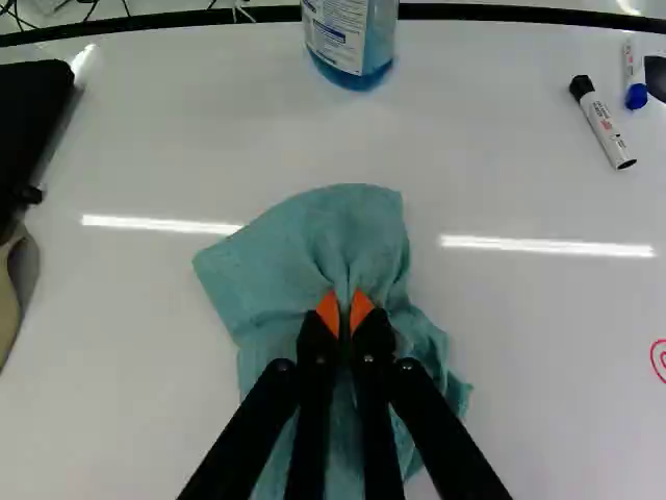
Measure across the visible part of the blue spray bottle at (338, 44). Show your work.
True size ≈ 9.8 cm
Endpoints: (306, 44), (393, 44)
Apparent size = 393 - 306 = 87 px
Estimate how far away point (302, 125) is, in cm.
27.7
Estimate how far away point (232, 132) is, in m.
0.277
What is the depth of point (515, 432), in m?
0.181
